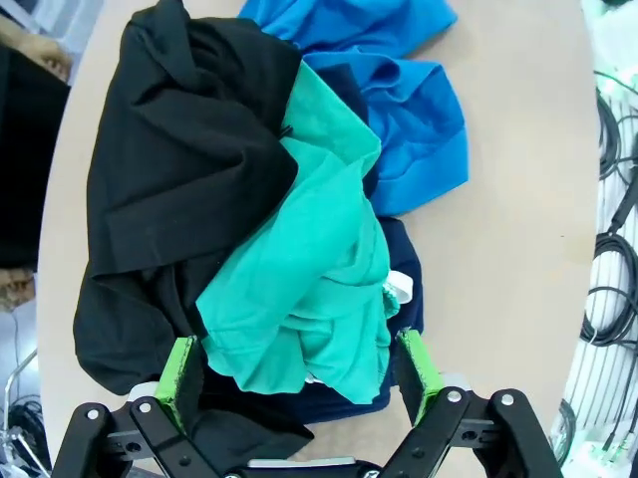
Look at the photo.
* **point column 589, row 77 z-depth (cm):** 30.8
* **point column 503, row 420 depth (from camera) (cm):** 8.2
* **depth reading for point column 405, row 309 (cm):** 26.4
* **camera range to point column 222, row 199 (cm):** 13.7
* **est. distance point column 222, row 199 to point column 503, row 420 (cm):** 12.3
